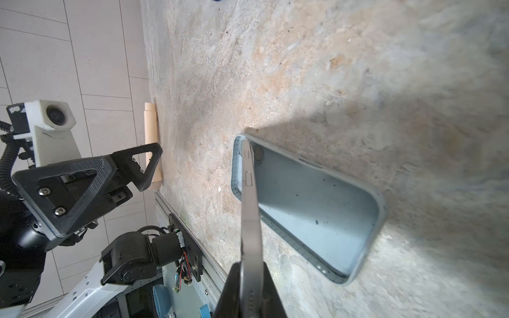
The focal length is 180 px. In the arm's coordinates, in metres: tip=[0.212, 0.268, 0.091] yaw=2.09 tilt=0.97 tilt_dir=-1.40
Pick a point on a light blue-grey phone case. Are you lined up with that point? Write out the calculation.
Light blue-grey phone case: pixel (317, 203)
Where the gripper would land if it went straight down: (322, 228)
Offset right in the image ~ -0.006 m
Offset up in the image ~ 0.017 m
Image right, in the arm's axes = (cos(yaw), sin(yaw)) = (cos(2.09), sin(2.09)) = (-0.496, 0.868)
Image up, in the arm's axes = (-sin(yaw), cos(yaw)) = (-0.868, -0.496)
Move = offset right * image right + offset up * image up = -0.006 * (-0.496, 0.868) + 0.017 * (-0.868, -0.496) = (-0.012, -0.014) m
Goal = tip + move = (0.212, 0.268) + (-0.012, -0.014) = (0.200, 0.254) m
Length of the move = sqrt((-0.012)**2 + (-0.014)**2) = 0.018 m
Lined up (within 0.02 m)? 0.018 < 0.02, so yes
